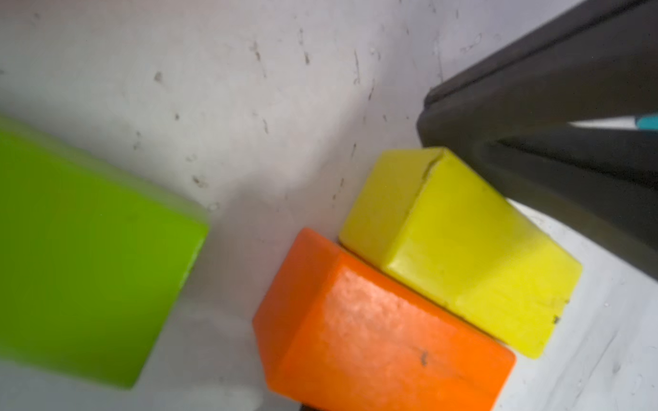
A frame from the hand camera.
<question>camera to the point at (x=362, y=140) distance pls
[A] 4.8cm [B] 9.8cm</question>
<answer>B</answer>
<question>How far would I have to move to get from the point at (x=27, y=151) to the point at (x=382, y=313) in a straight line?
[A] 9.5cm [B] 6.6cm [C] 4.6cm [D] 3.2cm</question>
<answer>B</answer>
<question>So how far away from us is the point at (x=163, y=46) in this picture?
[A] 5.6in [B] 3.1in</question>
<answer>B</answer>
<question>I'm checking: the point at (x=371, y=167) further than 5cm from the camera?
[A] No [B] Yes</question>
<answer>B</answer>
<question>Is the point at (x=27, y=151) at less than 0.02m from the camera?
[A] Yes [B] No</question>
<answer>B</answer>
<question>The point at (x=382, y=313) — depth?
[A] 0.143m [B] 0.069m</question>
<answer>B</answer>
